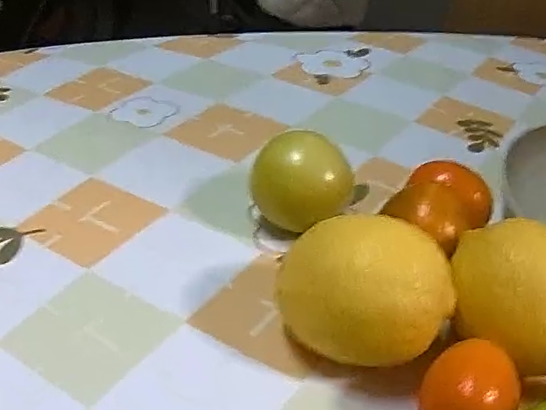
The spot occupied by the yellow-green fruit at column 302, row 183 is where the lemon at column 363, row 286 needs to end up; what move in the camera's left/right, up/down and forward/back directions gets it there? I need it in m. Count right and down and forward as positive. (-0.020, -0.046, 0.065)
In the robot's view, is the lemon narrower than 0.03 m? No.
